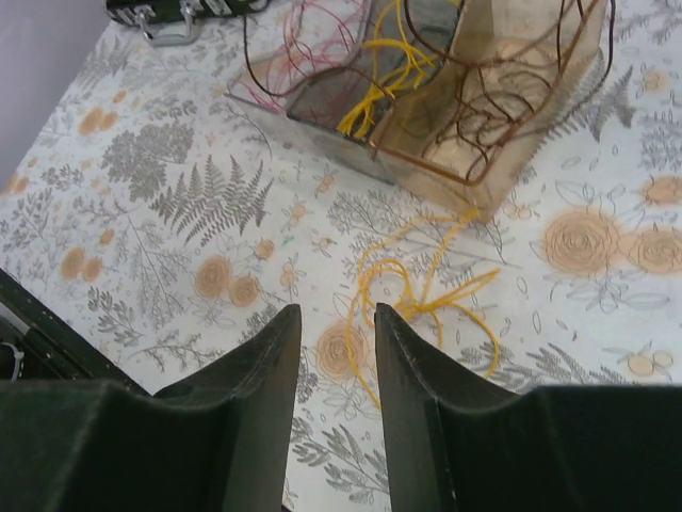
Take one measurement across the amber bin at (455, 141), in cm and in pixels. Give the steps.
Physical size: about 8.6 cm
Edges: (449, 53), (550, 125)
Size in pixels = sqrt((550 - 449)^2 + (125 - 53)^2) = 124 px
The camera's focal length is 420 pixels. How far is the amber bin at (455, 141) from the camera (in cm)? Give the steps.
Depth = focal length * physical size / size in pixels = 420 * 8.6 / 124 = 29.1 cm
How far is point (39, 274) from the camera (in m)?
0.495
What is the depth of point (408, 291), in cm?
29.4
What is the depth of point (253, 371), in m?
0.085
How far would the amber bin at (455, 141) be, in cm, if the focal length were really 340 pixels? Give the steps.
Depth = focal length * physical size / size in pixels = 340 * 8.6 / 124 = 23.6 cm
